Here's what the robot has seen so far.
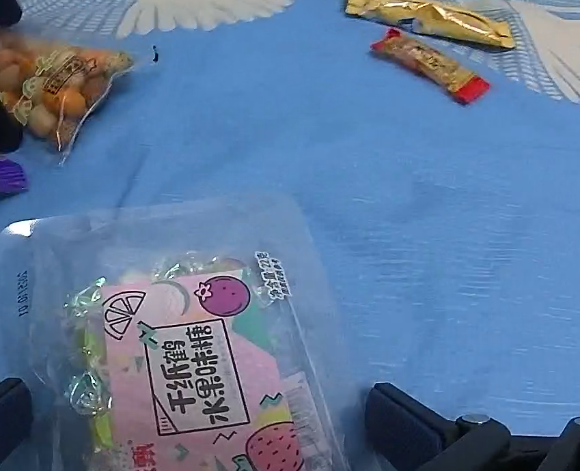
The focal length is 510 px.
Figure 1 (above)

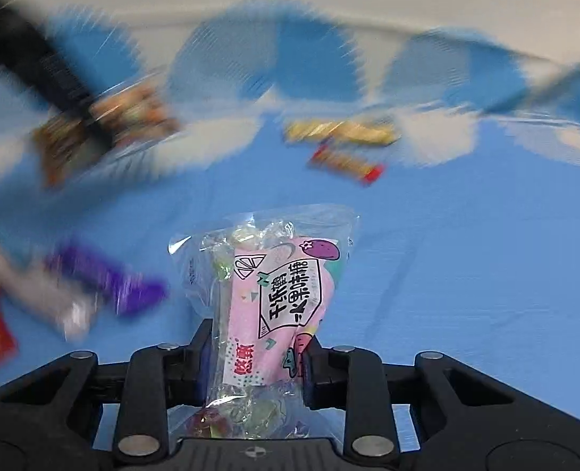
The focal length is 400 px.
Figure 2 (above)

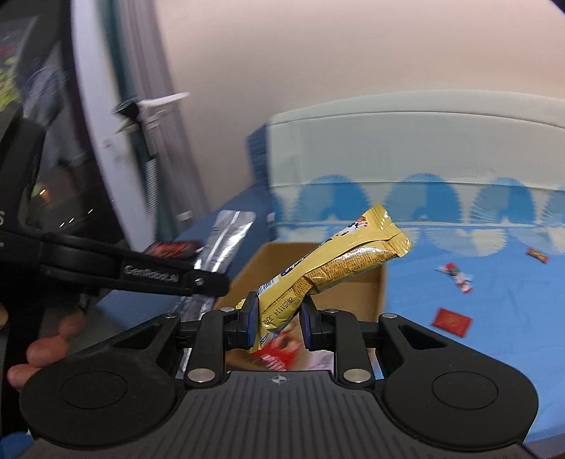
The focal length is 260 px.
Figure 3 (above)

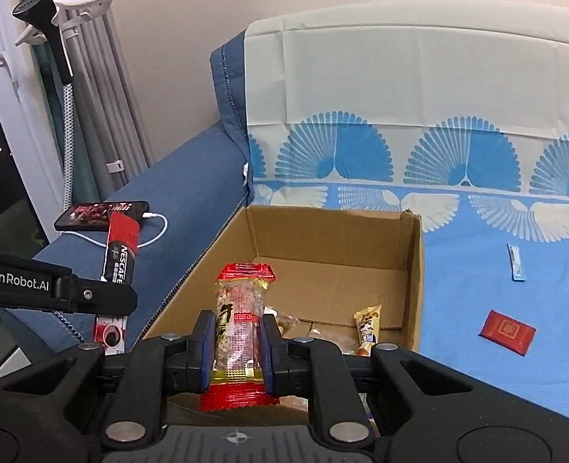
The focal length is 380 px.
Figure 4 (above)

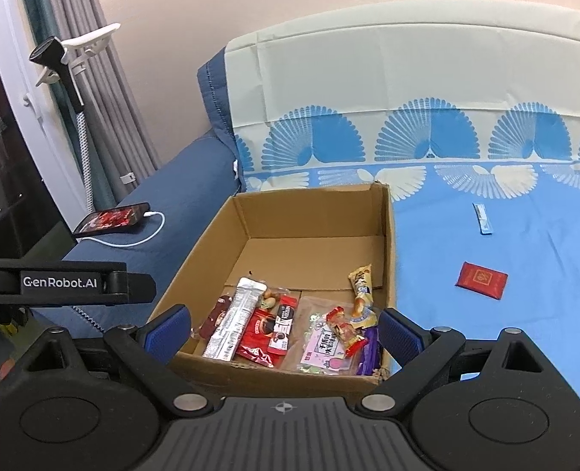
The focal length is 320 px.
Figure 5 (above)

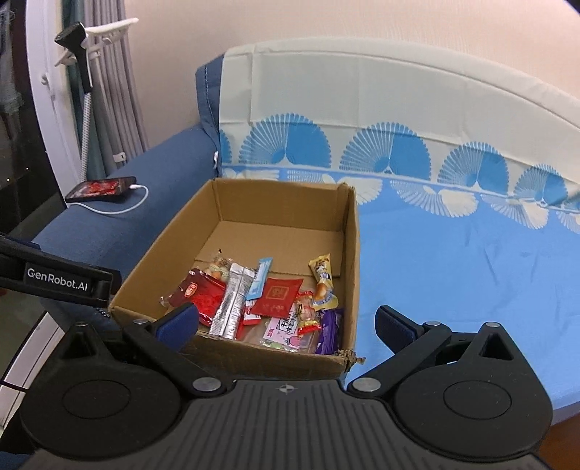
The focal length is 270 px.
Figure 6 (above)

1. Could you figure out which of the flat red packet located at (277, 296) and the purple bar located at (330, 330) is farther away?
flat red packet
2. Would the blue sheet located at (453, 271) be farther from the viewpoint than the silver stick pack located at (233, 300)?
Yes.
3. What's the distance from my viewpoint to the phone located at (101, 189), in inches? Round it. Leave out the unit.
17
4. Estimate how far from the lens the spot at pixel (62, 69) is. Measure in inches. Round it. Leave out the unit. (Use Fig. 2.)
8
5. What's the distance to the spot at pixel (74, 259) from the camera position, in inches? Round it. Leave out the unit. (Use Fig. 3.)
4
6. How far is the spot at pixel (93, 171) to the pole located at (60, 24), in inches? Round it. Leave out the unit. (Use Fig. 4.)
17
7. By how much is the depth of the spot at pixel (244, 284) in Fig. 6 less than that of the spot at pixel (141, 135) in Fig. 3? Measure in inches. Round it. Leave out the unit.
17
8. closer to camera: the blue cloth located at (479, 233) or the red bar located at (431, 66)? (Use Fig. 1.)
blue cloth
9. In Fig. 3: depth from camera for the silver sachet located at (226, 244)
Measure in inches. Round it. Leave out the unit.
9
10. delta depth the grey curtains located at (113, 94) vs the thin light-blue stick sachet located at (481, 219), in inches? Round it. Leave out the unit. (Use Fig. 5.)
16
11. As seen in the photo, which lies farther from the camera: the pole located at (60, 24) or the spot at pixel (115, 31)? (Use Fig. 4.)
spot at pixel (115, 31)
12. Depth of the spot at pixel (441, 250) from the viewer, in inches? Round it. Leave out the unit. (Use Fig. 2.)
12
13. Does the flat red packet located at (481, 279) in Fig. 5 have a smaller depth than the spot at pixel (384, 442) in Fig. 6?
No.
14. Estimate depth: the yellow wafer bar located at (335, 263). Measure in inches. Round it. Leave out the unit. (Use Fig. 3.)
5
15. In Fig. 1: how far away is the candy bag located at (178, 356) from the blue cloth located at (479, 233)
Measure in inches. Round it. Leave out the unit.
5
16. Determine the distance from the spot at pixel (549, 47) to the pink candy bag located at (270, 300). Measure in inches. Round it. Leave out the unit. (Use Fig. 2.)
28
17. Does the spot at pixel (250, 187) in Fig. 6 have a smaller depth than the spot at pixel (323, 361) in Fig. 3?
No.
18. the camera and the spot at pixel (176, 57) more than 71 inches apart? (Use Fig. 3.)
No.
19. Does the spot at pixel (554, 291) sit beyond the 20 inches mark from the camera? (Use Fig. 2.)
No.
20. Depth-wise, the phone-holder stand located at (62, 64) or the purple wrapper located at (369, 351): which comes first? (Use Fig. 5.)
purple wrapper
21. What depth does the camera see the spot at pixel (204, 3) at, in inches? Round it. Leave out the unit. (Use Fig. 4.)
36
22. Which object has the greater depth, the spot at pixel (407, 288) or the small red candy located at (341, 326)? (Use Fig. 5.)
spot at pixel (407, 288)
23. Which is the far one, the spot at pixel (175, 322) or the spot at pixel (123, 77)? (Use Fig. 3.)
spot at pixel (123, 77)
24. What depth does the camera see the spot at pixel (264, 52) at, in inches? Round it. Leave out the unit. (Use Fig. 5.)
28
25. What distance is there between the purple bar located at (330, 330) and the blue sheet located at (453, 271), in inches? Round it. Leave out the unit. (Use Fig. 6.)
12
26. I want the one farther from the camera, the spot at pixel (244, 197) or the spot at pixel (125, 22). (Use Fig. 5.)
spot at pixel (125, 22)
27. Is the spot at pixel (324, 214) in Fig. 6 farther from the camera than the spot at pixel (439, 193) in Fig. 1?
Yes.
